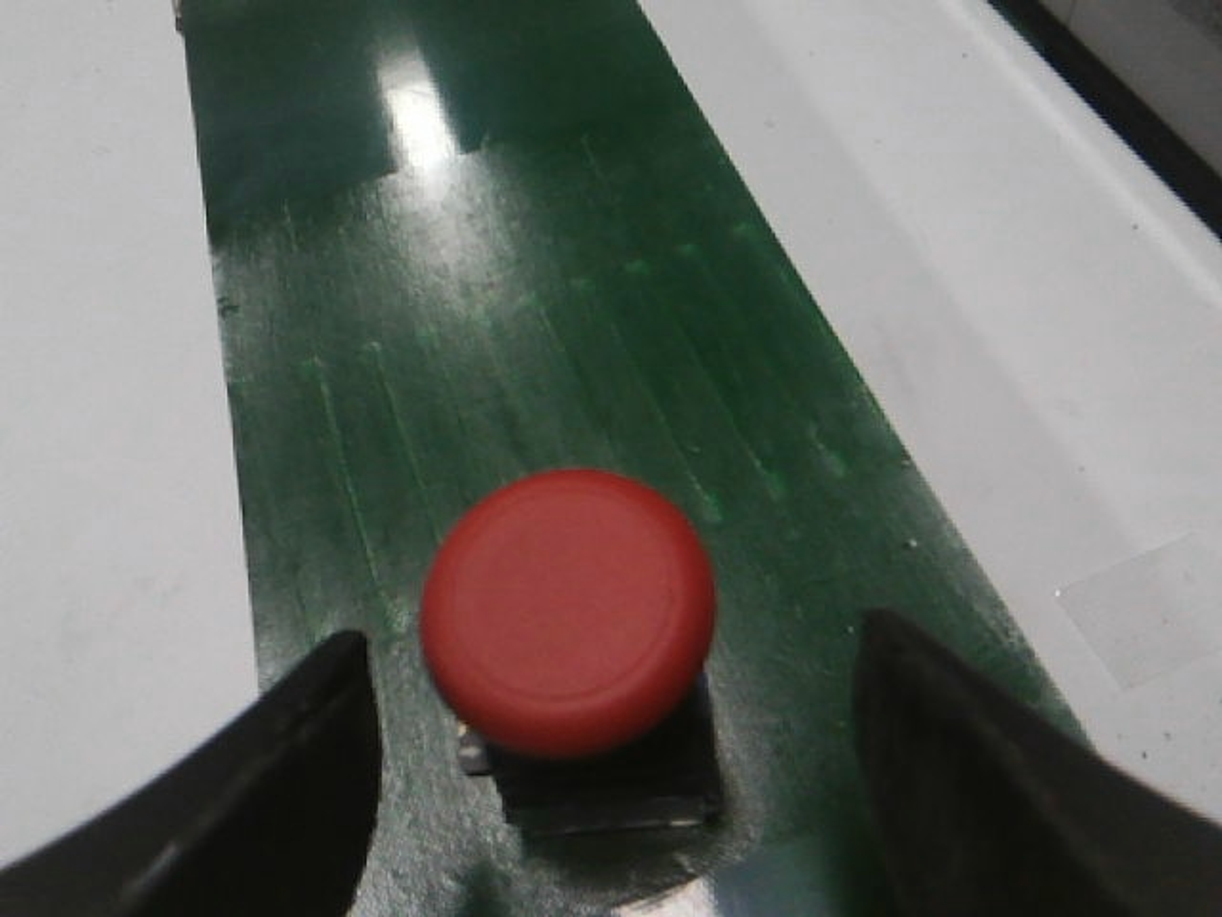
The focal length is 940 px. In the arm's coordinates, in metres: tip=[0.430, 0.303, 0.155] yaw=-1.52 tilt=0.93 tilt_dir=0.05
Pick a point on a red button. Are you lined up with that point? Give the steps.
Red button: pixel (566, 610)
Spot straight below the gripper: (629, 694)
Gap right in the image ≈ -0.008 m
Gap up in the image ≈ 0.005 m
Image right, in the arm's axes = (cos(yaw), sin(yaw)) = (cos(-1.52), sin(-1.52)) = (0.051, -0.999)
Image up, in the arm's axes = (-sin(yaw), cos(yaw)) = (0.999, 0.051)
Move = gap right × image right + gap up × image up = -0.008 × (0.051, -0.999) + 0.005 × (0.999, 0.051) = (0.005, 0.008) m
Goal = tip + move = (0.430, 0.303) + (0.005, 0.008) = (0.435, 0.311) m
Distance to move = √(0.005² + 0.008²) = 0.009 m
Lined up (within 0.02 m)? 0.009 < 0.02, so yes
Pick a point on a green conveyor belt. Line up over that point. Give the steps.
Green conveyor belt: pixel (499, 258)
Spot straight below the gripper: (629, 694)
Gap right in the image ≈ -0.032 m
Gap up in the image ≈ 0.142 m
Image right, in the arm's axes = (cos(yaw), sin(yaw)) = (cos(-1.52), sin(-1.52)) = (0.051, -0.999)
Image up, in the arm's axes = (-sin(yaw), cos(yaw)) = (0.999, 0.051)
Move = gap right × image right + gap up × image up = -0.032 × (0.051, -0.999) + 0.142 × (0.999, 0.051) = (0.140, 0.039) m
Goal = tip + move = (0.430, 0.303) + (0.140, 0.039) = (0.570, 0.342) m
Distance to move = √(0.140² + 0.039²) = 0.145 m
Already lined up (within 0.02 m)? 0.145 ≥ 0.02, so no
